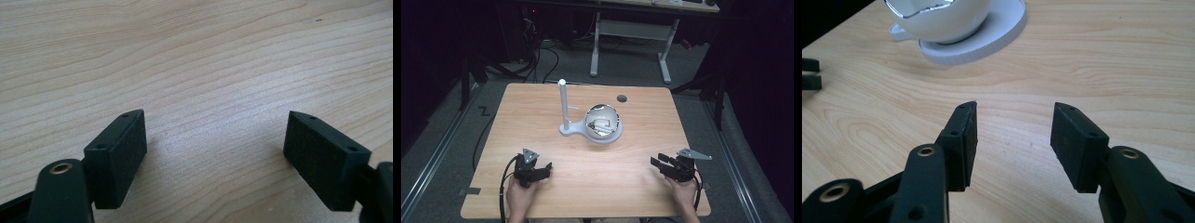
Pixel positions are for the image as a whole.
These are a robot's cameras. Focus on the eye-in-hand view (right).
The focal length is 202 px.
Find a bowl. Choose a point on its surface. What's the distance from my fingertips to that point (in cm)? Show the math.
Where the fingertips would meet: at (1014, 123), depth ≈ 11.2 cm
Bowl: at (941, 17), depth ≈ 22.0 cm
Forward = object depth − fingertip depth = 22.0 − 11.2 = 10.8 cm
Right of the fingertips ≈ -7.1 cm
Down from the fingertips ≈ -10.8 cm
Total distance = √(forward² + right² + down²) = √(10.8² + (-7.1)² + (-10.8)²) = 16.8 cm
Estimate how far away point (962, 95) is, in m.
0.222
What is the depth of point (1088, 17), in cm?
24.9
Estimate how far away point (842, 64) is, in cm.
36.4
